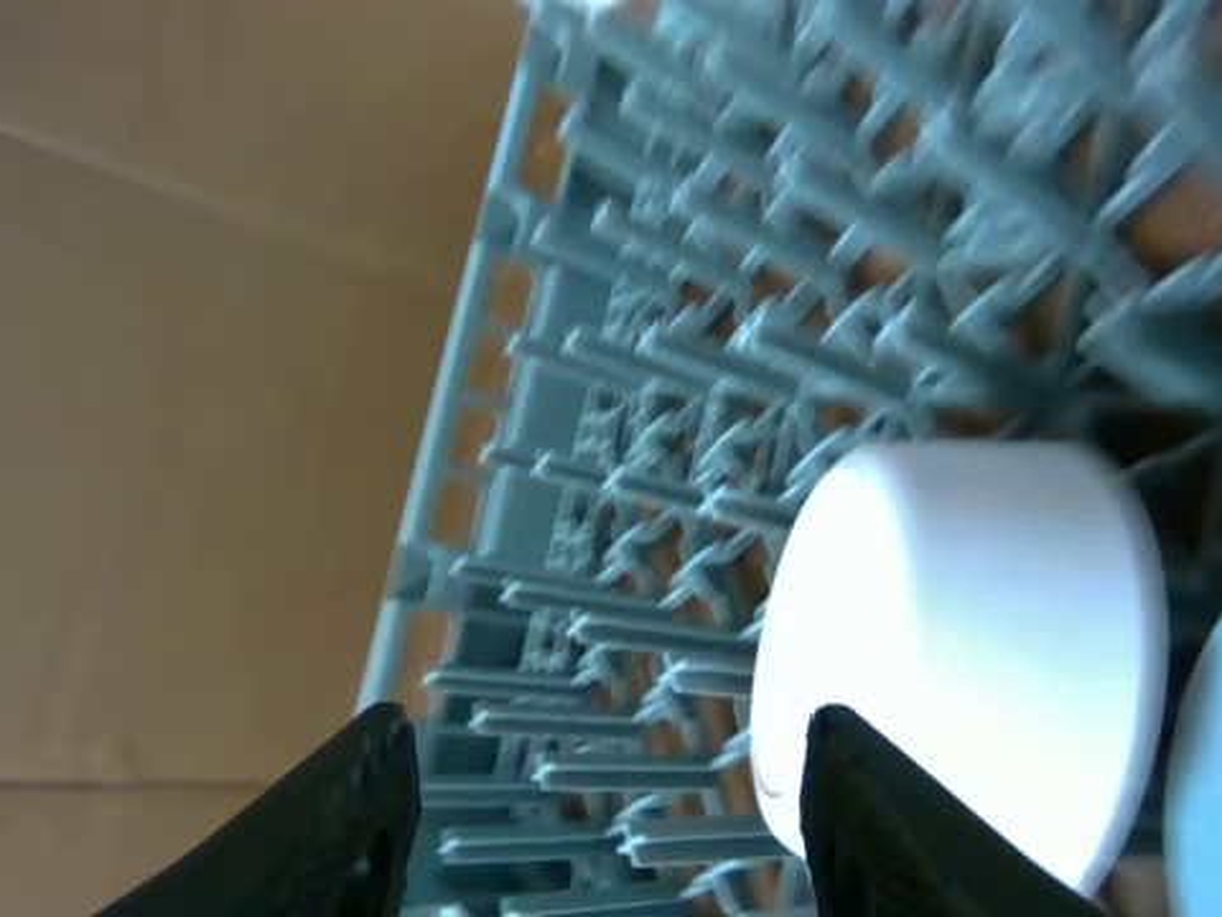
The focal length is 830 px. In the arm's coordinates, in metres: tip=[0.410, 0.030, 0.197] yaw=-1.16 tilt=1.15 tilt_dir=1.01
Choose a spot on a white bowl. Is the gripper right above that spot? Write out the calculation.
White bowl: pixel (961, 625)
Going straight down, the gripper lands at: (995, 774)
Error right in the image ≈ 0.001 m
Error up in the image ≈ 0.027 m
Image right, in the arm's axes = (cos(yaw), sin(yaw)) = (cos(-1.16), sin(-1.16)) = (0.399, -0.917)
Image up, in the arm's axes = (-sin(yaw), cos(yaw)) = (0.917, 0.399)
Move = error right × image right + error up × image up = 0.001 × (0.399, -0.917) + 0.027 × (0.917, 0.399) = (0.025, 0.010) m
New position = tip + move = (0.410, 0.030) + (0.025, 0.010) = (0.435, 0.040) m
Distance to move = √(0.025² + 0.010²) = 0.027 m
Lined up (within 0.02 m)? 0.027 ≥ 0.02, so no
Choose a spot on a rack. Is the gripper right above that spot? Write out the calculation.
Rack: pixel (798, 304)
Going straight down, the gripper lands at: (995, 774)
Error right in the image ≈ -0.100 m
Error up in the image ≈ 0.191 m
Image right, in the arm's axes = (cos(yaw), sin(yaw)) = (cos(-1.16), sin(-1.16)) = (0.399, -0.917)
Image up, in the arm's axes = (-sin(yaw), cos(yaw)) = (0.917, 0.399)
Move = error right × image right + error up × image up = -0.100 × (0.399, -0.917) + 0.191 × (0.917, 0.399) = (0.135, 0.168) m
New position = tip + move = (0.410, 0.030) + (0.135, 0.168) = (0.545, 0.198) m
Distance to move = √(0.135² + 0.168²) = 0.216 m
Lined up (within 0.02 m)? 0.216 ≥ 0.02, so no
